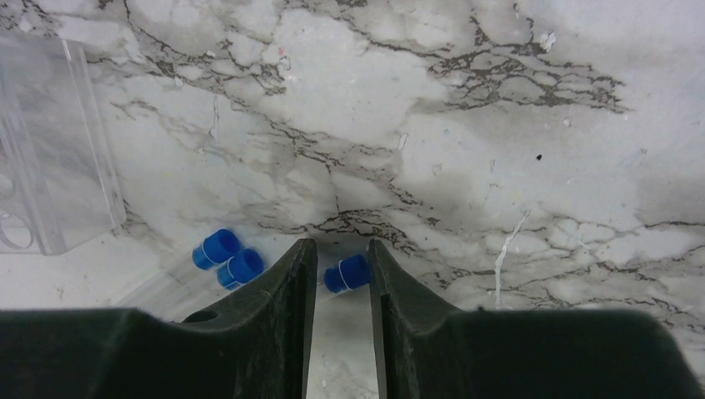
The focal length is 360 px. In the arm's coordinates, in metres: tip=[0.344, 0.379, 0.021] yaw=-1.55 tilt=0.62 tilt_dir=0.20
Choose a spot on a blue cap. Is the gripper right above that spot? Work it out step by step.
Blue cap: at (219, 247)
Going straight down, the gripper lands at: (343, 244)
Offset right in the image ≈ -0.049 m
Offset up in the image ≈ 0.001 m
Image right, in the arm's axes = (cos(yaw), sin(yaw)) = (cos(-1.55), sin(-1.55)) = (0.021, -1.000)
Image up, in the arm's axes = (-sin(yaw), cos(yaw)) = (1.000, 0.021)
Move = offset right * image right + offset up * image up = -0.049 * (0.021, -1.000) + 0.001 * (1.000, 0.021) = (0.000, 0.049) m
New position = tip + move = (0.344, 0.379) + (0.000, 0.049) = (0.344, 0.428) m
Distance to move = sqrt(0.000^2 + 0.049^2) = 0.049 m
Lined up (within 0.02 m)? 0.049 >= 0.02, so no
